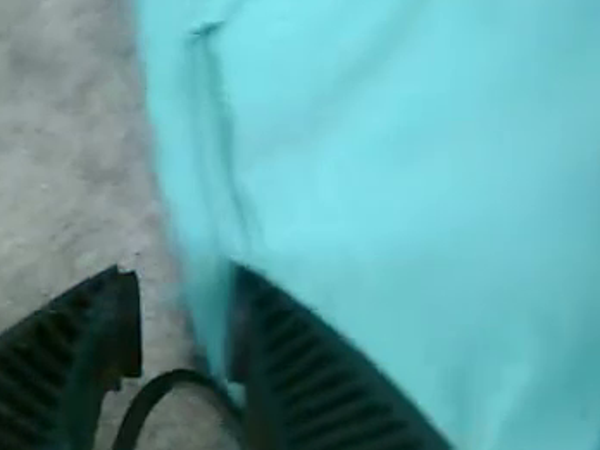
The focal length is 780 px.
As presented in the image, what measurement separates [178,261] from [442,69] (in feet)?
0.17

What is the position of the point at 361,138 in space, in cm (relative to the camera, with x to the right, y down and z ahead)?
(0.9, -1.4, 12.5)

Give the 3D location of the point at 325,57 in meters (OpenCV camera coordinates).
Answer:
(0.004, -0.025, 0.119)

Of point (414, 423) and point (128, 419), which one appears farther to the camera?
point (128, 419)

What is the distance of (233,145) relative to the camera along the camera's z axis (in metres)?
0.12

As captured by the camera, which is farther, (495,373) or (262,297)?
(495,373)

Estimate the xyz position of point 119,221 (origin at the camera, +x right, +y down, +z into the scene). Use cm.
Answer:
(-3.0, 0.0, 12.7)

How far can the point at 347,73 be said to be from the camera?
12.0cm

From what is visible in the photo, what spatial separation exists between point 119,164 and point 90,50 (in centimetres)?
1.9

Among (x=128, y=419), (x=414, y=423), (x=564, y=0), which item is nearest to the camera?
(x=414, y=423)

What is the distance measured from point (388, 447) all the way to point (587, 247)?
0.06m

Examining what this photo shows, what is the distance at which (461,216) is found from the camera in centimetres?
13.3

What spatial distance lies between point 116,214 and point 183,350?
30 mm

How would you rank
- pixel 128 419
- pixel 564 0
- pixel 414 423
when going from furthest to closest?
pixel 128 419
pixel 564 0
pixel 414 423

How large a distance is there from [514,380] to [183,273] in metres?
0.06

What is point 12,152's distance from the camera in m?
0.12

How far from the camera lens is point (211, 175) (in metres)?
0.12

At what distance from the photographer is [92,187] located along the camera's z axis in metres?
0.12

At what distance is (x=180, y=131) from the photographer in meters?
0.12

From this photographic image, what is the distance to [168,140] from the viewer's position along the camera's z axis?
12.0 centimetres

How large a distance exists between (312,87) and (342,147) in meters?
0.01

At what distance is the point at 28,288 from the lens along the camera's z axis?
131mm

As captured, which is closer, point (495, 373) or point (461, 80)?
point (461, 80)
